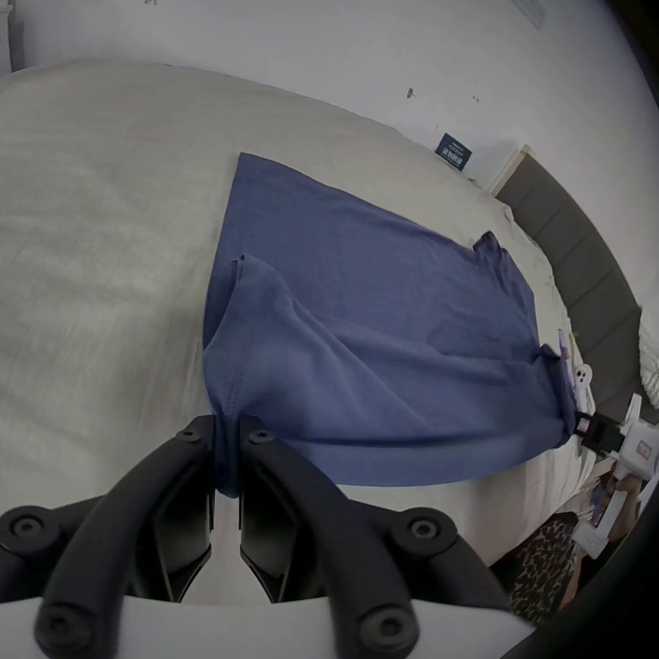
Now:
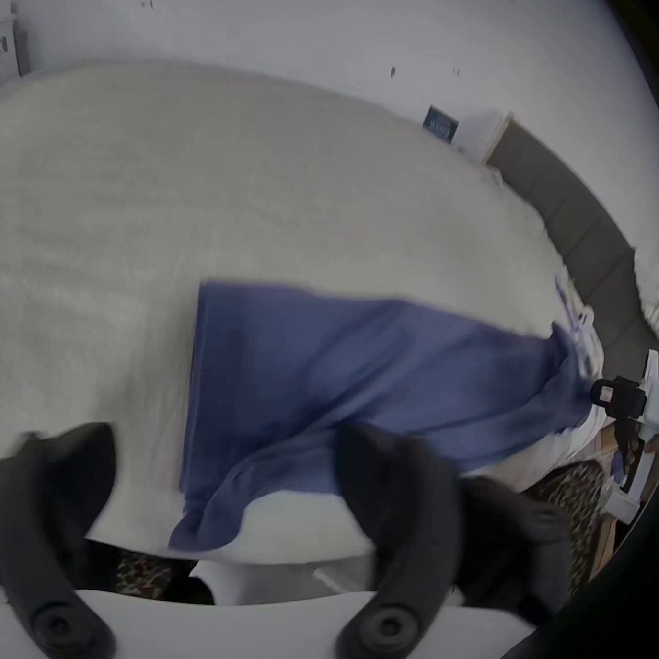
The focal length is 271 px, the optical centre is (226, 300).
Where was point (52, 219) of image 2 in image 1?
out of view
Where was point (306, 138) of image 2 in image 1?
[322, 177]
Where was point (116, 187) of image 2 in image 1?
[76, 258]
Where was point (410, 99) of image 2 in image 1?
[424, 124]
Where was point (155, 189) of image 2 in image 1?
[124, 265]
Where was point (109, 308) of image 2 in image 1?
[66, 458]
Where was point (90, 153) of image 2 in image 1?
[52, 194]
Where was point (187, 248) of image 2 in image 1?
[161, 375]
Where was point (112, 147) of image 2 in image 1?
[79, 186]
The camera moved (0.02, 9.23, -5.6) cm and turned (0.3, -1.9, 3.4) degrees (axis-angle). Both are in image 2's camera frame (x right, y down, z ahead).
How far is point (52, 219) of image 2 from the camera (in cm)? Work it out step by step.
Same point in image 1: out of view, so can't triangulate
Estimated depth ≈ 22.0 cm
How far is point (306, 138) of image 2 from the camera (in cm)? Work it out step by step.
Same point in image 1: (322, 177)
Lens distortion: too large to triangulate
Estimated depth ≈ 38.0 cm
